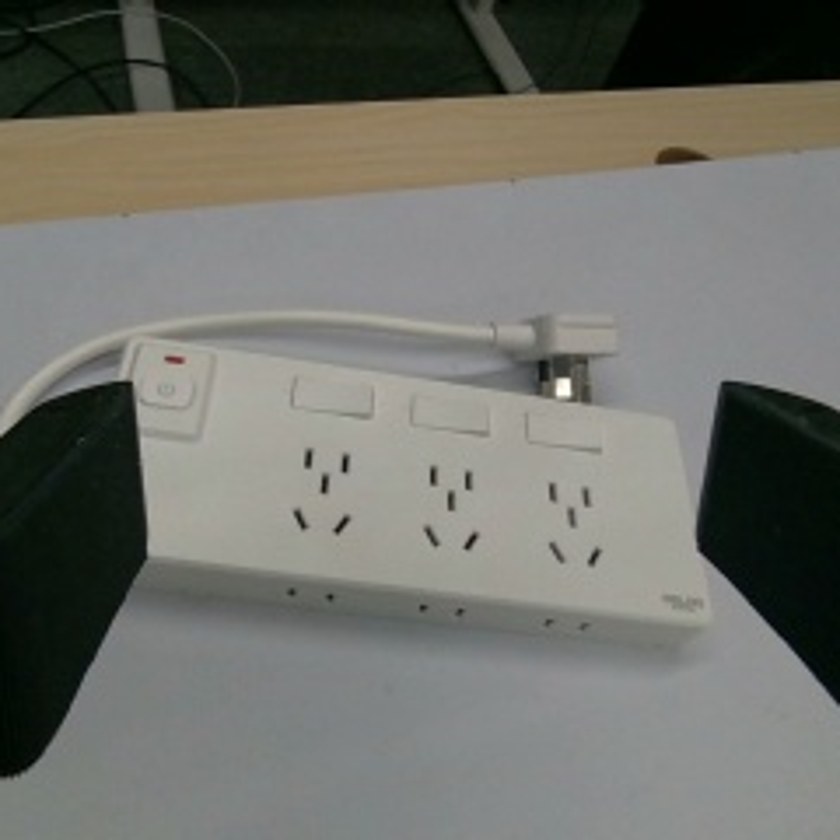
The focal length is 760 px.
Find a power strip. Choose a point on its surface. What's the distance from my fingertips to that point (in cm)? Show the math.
Where the fingertips would meet: at (442, 433), depth ≈ 11.2 cm
Power strip: at (362, 491), depth ≈ 25.8 cm
Forward = object depth − fingertip depth = 25.8 − 11.2 = 14.6 cm
Right of the fingertips ≈ -1.4 cm
Down from the fingertips ≈ 2.2 cm
Total distance = √(forward² + right² + down²) = √(14.6² + (-1.4)² + 2.2²) = 14.8 cm
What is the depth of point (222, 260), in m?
0.336
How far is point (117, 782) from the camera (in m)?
0.219
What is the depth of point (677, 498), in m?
0.278
